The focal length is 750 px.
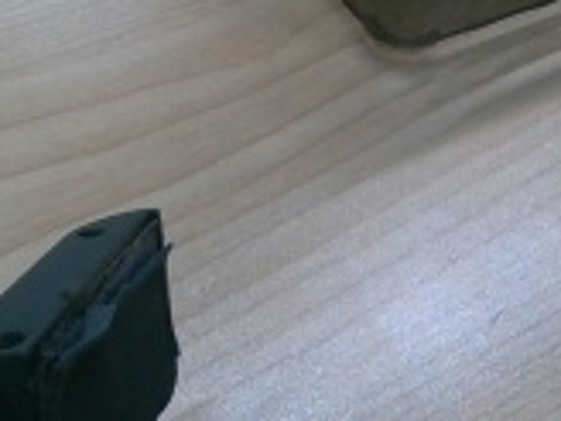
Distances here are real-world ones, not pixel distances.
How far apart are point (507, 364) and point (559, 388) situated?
10mm

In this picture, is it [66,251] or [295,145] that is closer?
[66,251]

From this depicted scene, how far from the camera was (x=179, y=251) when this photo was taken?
0.146 m

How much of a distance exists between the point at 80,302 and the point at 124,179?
2.89 inches

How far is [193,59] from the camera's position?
17.3 centimetres

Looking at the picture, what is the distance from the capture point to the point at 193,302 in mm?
140

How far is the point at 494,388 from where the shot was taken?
131 mm

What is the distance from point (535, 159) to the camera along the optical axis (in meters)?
0.161

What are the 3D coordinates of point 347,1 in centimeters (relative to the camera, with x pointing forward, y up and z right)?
(18.3, 5.0, 1.7)

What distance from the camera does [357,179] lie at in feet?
0.514

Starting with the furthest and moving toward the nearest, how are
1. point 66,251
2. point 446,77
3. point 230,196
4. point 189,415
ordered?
point 446,77 → point 230,196 → point 189,415 → point 66,251

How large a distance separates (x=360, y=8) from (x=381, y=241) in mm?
62

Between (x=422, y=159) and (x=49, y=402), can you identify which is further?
(x=422, y=159)

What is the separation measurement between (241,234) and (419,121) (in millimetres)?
49

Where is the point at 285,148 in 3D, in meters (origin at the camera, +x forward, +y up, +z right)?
(0.160, 0.013, 0.002)

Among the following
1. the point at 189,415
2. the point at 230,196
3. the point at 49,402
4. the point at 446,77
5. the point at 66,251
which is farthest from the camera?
the point at 446,77

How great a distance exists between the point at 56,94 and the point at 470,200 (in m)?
0.090

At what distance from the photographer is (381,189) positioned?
15.5 cm

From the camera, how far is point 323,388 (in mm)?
131

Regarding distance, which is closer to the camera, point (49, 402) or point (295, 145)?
point (49, 402)

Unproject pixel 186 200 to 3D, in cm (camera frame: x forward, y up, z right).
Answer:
(15.2, 0.2, -1.8)

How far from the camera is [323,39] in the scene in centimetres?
17.9

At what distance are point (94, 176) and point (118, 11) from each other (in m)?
0.046
